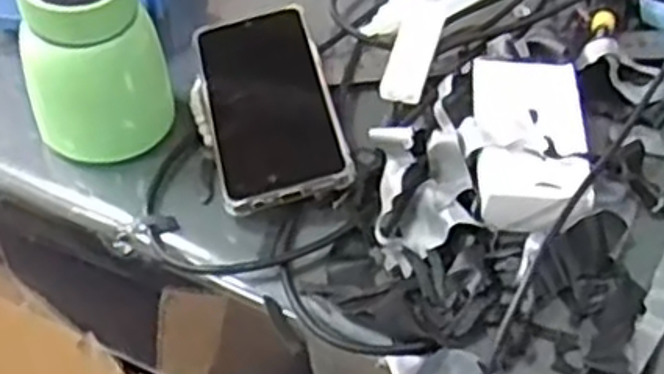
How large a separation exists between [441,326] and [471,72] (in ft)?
0.647

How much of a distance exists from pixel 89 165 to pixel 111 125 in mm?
34

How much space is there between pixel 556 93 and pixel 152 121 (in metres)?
0.258

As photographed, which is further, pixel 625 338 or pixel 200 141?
pixel 200 141

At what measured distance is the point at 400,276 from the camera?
0.525 m

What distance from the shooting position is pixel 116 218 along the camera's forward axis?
0.572 meters

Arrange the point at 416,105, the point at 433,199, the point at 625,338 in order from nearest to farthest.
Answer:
the point at 625,338
the point at 433,199
the point at 416,105

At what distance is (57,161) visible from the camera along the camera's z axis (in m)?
0.609

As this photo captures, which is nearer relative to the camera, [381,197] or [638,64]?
[381,197]

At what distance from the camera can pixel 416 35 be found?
63.2 centimetres

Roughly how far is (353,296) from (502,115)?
155mm

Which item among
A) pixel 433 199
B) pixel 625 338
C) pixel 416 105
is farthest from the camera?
pixel 416 105

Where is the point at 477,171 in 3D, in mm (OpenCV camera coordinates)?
(89, -10, 569)

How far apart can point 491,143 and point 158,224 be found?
203 millimetres

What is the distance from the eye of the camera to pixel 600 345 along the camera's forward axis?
0.494m

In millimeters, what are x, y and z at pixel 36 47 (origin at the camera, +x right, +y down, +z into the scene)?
(-167, -79, 553)

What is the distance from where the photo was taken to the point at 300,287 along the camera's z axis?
52.5cm

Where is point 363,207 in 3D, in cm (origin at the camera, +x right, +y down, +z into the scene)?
(1.9, 1.2, 56.3)

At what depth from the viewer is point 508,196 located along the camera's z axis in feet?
1.771

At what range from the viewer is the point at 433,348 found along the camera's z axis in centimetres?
48.7

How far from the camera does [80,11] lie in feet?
1.726

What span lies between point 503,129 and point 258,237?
0.161 metres
